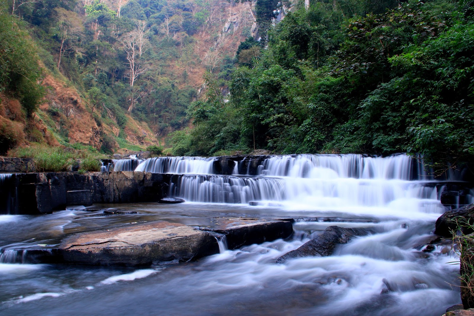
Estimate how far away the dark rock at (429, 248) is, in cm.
518.6
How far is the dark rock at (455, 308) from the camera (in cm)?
276.6
